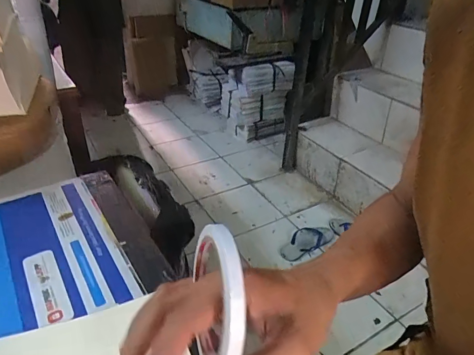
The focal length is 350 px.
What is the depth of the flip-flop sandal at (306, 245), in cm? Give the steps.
Edges: (281, 256), (329, 228)
Real size: about 22.4 cm
Apparent size = sqrt((329 - 281)^2 + (256 - 228)^2) = 56 px
Distance = focal length * real size / apparent size = 350 * 22.4 / 56 = 140.0 cm
